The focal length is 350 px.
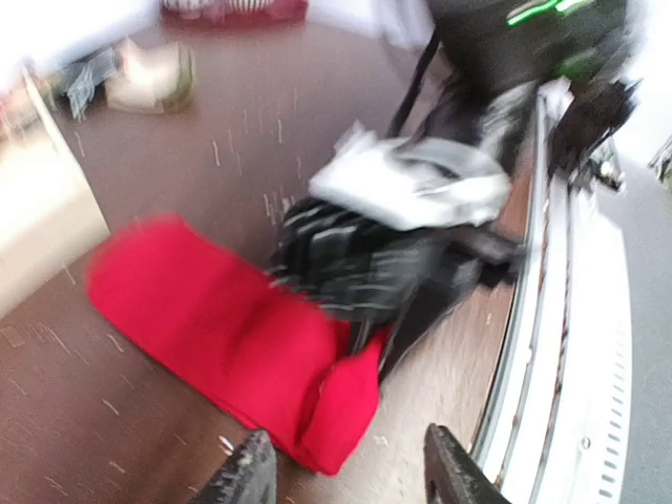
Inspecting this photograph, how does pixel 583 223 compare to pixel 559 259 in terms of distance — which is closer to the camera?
pixel 559 259

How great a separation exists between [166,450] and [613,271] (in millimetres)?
411

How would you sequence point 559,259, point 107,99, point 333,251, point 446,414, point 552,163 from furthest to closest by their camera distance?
1. point 552,163
2. point 107,99
3. point 559,259
4. point 446,414
5. point 333,251

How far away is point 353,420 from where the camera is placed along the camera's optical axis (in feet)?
0.549

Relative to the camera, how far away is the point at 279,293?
0.211 meters

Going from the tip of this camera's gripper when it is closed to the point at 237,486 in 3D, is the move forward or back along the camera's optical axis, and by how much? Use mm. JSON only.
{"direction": "back", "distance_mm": 30}

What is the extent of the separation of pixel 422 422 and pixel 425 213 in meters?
0.144

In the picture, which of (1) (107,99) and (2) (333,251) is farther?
(1) (107,99)

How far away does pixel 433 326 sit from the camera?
6.19 inches

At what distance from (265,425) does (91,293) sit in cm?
14.2

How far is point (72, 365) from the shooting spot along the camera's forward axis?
16.5cm

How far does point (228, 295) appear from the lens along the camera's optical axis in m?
0.206

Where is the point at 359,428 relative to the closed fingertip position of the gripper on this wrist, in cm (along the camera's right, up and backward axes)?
(0.6, -3.4, -7.4)

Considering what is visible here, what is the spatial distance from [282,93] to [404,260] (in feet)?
1.112

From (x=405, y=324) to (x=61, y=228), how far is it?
0.231m

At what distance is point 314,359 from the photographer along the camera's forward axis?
188 mm

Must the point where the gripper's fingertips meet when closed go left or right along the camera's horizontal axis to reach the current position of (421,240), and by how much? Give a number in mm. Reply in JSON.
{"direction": "right", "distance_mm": 20}

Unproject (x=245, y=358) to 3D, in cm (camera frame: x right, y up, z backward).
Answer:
(-5.5, -5.3, -18.2)

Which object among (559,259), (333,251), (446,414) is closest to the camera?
(333,251)

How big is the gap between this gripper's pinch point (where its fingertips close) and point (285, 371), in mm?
94

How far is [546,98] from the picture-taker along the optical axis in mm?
541

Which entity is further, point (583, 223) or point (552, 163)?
point (552, 163)

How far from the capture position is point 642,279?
0.979 feet

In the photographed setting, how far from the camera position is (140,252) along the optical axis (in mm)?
209

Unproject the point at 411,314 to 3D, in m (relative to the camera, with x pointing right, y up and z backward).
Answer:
(0.030, -0.024, -0.159)

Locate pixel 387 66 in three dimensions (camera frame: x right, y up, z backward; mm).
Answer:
(61, 283, -458)

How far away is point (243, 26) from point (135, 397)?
1.861ft
